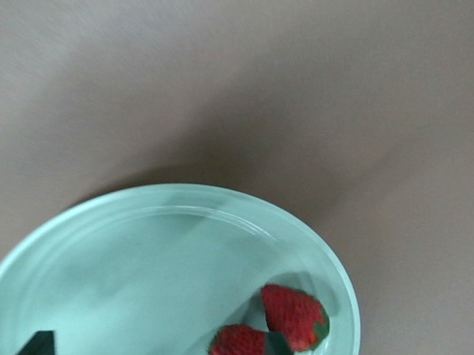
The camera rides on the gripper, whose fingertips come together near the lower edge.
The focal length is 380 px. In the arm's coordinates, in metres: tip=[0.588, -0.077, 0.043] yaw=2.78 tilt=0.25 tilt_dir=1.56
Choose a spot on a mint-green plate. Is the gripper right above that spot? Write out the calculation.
Mint-green plate: at (135, 275)
Where the gripper would land: (158, 293)
Offset right in the image ≈ -0.012 m
Offset up in the image ≈ 0.011 m
Image right, in the arm's axes = (cos(yaw), sin(yaw)) = (cos(2.78), sin(2.78)) = (-0.935, 0.354)
Image up, in the arm's axes = (-sin(yaw), cos(yaw)) = (-0.354, -0.935)
Move = offset right * image right + offset up * image up = -0.012 * (-0.935, 0.354) + 0.011 * (-0.354, -0.935) = (0.007, -0.015) m
Target = tip + move = (0.588, -0.077) + (0.007, -0.015) = (0.595, -0.092) m
Length of the move = sqrt(0.007^2 + (-0.015)^2) = 0.017 m
Lined up (within 0.02 m)? 0.017 < 0.02, so yes
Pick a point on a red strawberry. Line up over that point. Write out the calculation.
Red strawberry: at (236, 346)
Where the gripper would land: (158, 293)
Offset right in the image ≈ 0.037 m
Offset up in the image ≈ -0.018 m
Image right, in the arm's axes = (cos(yaw), sin(yaw)) = (cos(2.78), sin(2.78)) = (-0.935, 0.354)
Image up, in the arm's axes = (-sin(yaw), cos(yaw)) = (-0.354, -0.935)
Move = offset right * image right + offset up * image up = 0.037 * (-0.935, 0.354) + (-0.018) * (-0.354, -0.935) = (-0.028, 0.030) m
Target = tip + move = (0.588, -0.077) + (-0.028, 0.030) = (0.560, -0.047) m
Length of the move = sqrt((-0.028)^2 + 0.030^2) = 0.041 m
Lined up already (within 0.02 m)? 0.041 >= 0.02, so no
